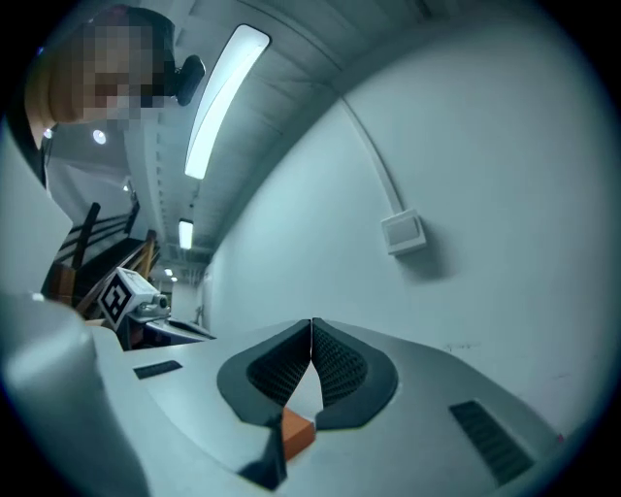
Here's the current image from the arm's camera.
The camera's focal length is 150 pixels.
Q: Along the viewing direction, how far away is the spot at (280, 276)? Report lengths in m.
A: 0.70 meters
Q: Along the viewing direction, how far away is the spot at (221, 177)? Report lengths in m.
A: 1.51 meters
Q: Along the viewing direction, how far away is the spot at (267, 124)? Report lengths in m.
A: 1.04 meters
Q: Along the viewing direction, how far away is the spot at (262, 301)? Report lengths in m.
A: 0.81 meters
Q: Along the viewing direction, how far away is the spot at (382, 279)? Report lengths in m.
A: 0.35 meters
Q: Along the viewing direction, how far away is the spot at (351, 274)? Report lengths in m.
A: 0.42 meters
